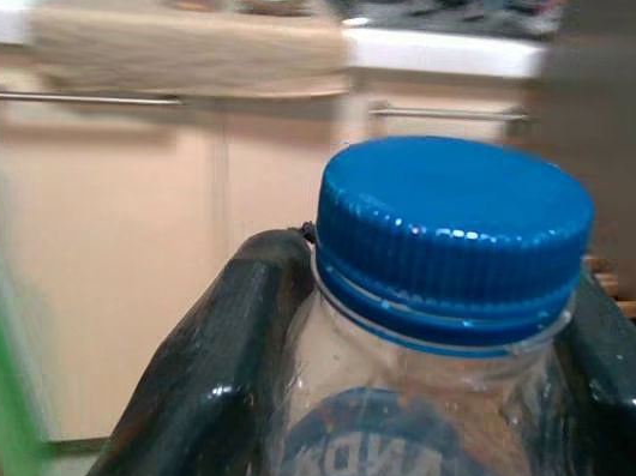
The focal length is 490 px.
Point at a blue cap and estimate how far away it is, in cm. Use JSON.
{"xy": [456, 218], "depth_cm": 5.7}
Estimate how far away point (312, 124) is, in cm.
60.7
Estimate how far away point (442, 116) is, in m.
0.624
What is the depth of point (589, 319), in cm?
6.8
